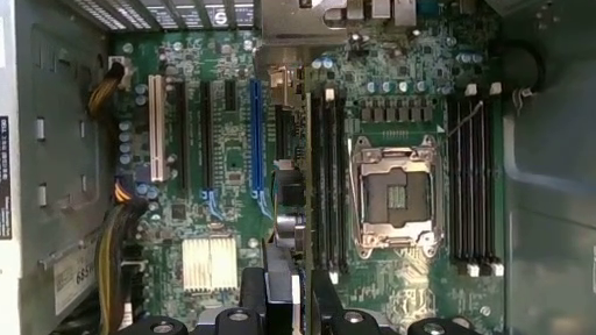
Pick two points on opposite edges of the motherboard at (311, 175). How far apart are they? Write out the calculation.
Actual span ≈ 31.0 cm
Opposite edges: (124, 186), (499, 165)
Span in pixels = √((499 − 124)² + (186 − 165)²) = 376 px
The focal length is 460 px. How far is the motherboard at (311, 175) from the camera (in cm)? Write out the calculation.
Depth = focal length × actual span ÷ span in pixels = 460 × 31.0 ÷ 376 = 37.9 cm
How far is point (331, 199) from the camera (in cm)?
37.9
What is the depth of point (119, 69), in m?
0.330
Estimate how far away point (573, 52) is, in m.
0.294
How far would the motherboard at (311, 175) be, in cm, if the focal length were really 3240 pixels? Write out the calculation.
Depth = focal length × actual span ÷ span in pixels = 3240 × 31.0 ÷ 376 = 267.1 cm
